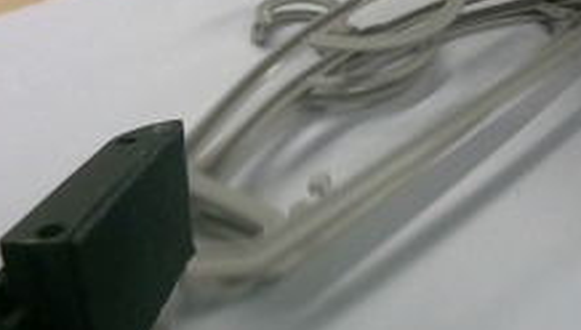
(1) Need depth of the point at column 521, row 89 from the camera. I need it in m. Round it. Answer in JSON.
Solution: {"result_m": 0.33}
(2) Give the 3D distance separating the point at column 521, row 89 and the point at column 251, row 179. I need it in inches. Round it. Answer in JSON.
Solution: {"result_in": 7}
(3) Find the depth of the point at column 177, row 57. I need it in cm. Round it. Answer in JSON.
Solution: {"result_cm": 39}
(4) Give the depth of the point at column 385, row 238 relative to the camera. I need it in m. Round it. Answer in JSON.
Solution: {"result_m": 0.27}
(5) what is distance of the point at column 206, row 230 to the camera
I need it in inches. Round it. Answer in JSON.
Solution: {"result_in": 11}
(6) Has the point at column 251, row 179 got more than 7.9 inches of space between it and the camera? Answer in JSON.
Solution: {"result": true}
